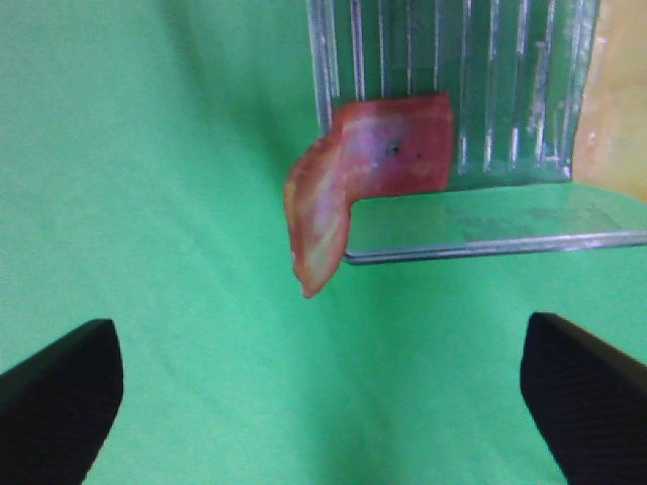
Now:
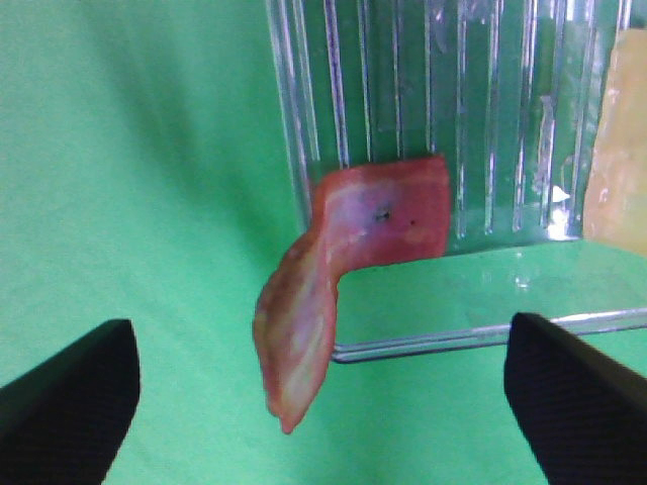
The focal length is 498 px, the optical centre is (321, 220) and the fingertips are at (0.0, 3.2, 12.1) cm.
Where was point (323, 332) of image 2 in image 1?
[338, 229]
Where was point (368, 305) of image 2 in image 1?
[376, 226]
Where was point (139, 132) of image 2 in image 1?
[181, 59]
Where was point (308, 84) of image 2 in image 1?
[331, 20]
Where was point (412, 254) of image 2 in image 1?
[418, 186]
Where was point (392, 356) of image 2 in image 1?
[397, 260]
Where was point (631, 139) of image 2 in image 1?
[616, 85]
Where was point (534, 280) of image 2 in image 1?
[525, 210]
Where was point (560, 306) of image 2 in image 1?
[546, 229]
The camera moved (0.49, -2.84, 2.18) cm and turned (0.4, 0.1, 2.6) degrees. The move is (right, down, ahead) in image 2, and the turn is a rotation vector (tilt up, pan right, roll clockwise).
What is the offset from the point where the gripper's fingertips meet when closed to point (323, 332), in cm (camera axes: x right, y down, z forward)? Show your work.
In image 1: (338, 229)
Lens distortion: small
With the camera's turn undone = (338, 229) rotated by (-0.4, -0.1, -2.6) degrees = (338, 232)
Parallax in y = 232 − 332 = -100 px
Pixels from centre = 232 − 220 = 12 px
Depth = (focal length × move down − pixels from centre × move ahead) ÷ parallax = (498 × (-2.84) − 12 × 2.18) ÷ (-100) = (-1414.32 − 26.16) ÷ (-100) = -1440.48 ÷ (-100) = 14.4 cm
Right of the camera = (x − centre x) × depth ÷ focal length = (323 − 321) × 14.4 ÷ 498 = 0.1 cm
Down from the camera = (y − centre y) × depth ÷ focal length = (332 − 220) × 14.4 ÷ 498 = 3.2 cm
From the fingertips = (right, down, depth) − fingertips = (0.1, 3.2, 14.4) − (0.0, 3.2, 12.1) = (0.1, 0.0, 2.3) cm
Would closing now pinch that exact spot? no
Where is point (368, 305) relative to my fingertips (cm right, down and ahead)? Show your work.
In image 1: (376, 226)
Lens distortion: small
With the camera's turn undone = (376, 226) rotated by (-0.4, -0.1, -2.6) degrees = (375, 227)
Parallax in y = 227 − 305 = -78 px
Pixels from centre = 227 − 220 = 7 px
Depth = (focal length × move down − pixels from centre × move ahead) ÷ parallax = (498 × (-2.84) − 7 × 2.18) ÷ (-78) = (-1414.32 − 15.26) ÷ (-78) = -1429.58 ÷ (-78) = 18.3 cm
Right of the camera = (x − centre x) × depth ÷ focal length = (368 − 321) × 18.3 ÷ 498 = 1.7 cm
Down from the camera = (y − centre y) × depth ÷ focal length = (305 − 220) × 18.3 ÷ 498 = 3.1 cm
From the fingertips = (right, down, depth) − fingertips = (1.7, 3.1, 18.3) − (0.0, 3.2, 12.1) = (1.7, -0.1, 6.2) cm
Would closing now pinch that exact spot? no
